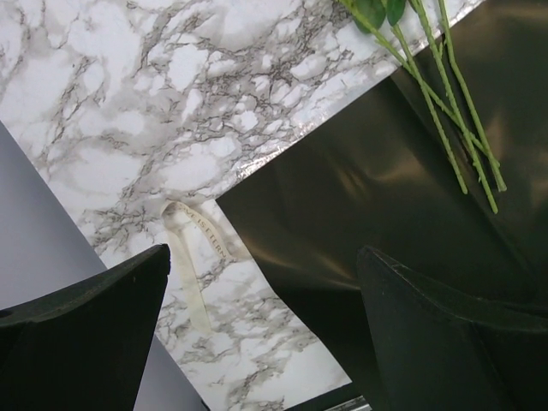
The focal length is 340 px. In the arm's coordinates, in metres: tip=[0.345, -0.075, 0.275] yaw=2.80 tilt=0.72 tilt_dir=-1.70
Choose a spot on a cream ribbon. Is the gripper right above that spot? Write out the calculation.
Cream ribbon: pixel (183, 265)
Spot straight below the gripper: (311, 189)
Gap right in the picture ≈ -0.174 m
Gap up in the picture ≈ -0.108 m
Picture right, in the arm's axes = (cos(yaw), sin(yaw)) = (cos(2.80), sin(2.80)) = (-0.942, 0.335)
Picture up, in the arm's axes = (-sin(yaw), cos(yaw)) = (-0.335, -0.942)
Move = gap right × picture right + gap up × picture up = -0.174 × (-0.942, 0.335) + (-0.108) × (-0.335, -0.942) = (0.200, 0.043) m
New position = tip + move = (0.345, -0.075) + (0.200, 0.043) = (0.545, -0.032) m
Length of the move = √(0.200² + 0.043²) = 0.205 m
Lined up (within 0.02 m)? 0.205 ≥ 0.02, so no
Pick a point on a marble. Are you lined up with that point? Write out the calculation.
Marble: pixel (139, 104)
Spot straight below the gripper: (311, 189)
Gap right in the picture ≈ -0.216 m
Gap up in the picture ≈ 0.102 m
Picture right, in the arm's axes = (cos(yaw), sin(yaw)) = (cos(2.80), sin(2.80)) = (-0.942, 0.335)
Picture up, in the arm's axes = (-sin(yaw), cos(yaw)) = (-0.335, -0.942)
Move = gap right × picture right + gap up × picture up = -0.216 × (-0.942, 0.335) + 0.102 × (-0.335, -0.942) = (0.169, -0.168) m
New position = tip + move = (0.345, -0.075) + (0.169, -0.168) = (0.514, -0.243) m
Length of the move = √(0.169² + (-0.168)²) = 0.238 m
Lined up (within 0.02 m)? 0.238 ≥ 0.02, so no
